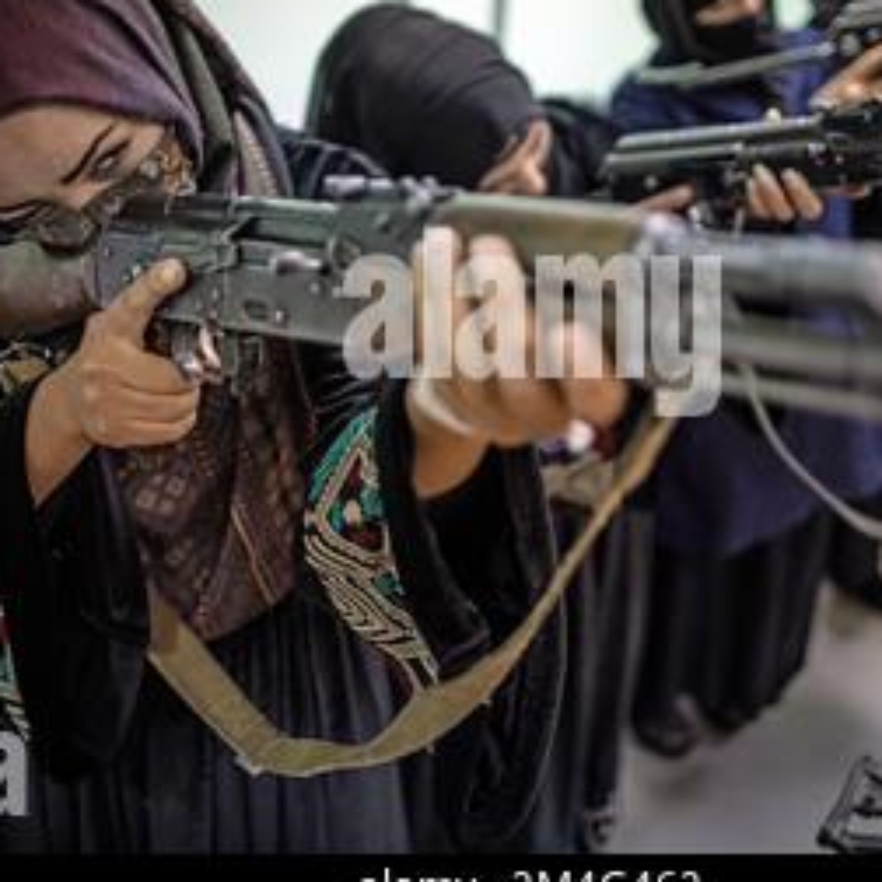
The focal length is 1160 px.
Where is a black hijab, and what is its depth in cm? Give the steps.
Location: (418, 96)
Edge pixels: (320, 64), (540, 117)
Size in pixels = √((540 - 320)² + (117 - 64)²) = 226 px
Actual size ≈ 25.7 cm
Distance = focal length · actual size / size in pixels = 1160 · 25.7 / 226 = 131.9 cm
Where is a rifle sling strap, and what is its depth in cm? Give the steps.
Location: (421, 705)
Edge pixels: (218, 736), (670, 432)
Size in pixels = √((670 - 218)² + (736 - 432)²) = 545 px
Actual size ≈ 43.7 cm
Distance = focal length · actual size / size in pixels = 1160 · 43.7 / 545 = 93.0 cm
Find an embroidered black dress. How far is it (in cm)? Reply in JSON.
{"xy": [96, 565], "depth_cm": 87.3}
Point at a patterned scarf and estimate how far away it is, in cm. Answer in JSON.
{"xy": [236, 145], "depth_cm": 87.2}
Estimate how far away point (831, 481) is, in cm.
180.1
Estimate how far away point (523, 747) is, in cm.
91.7
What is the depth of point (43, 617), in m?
0.88
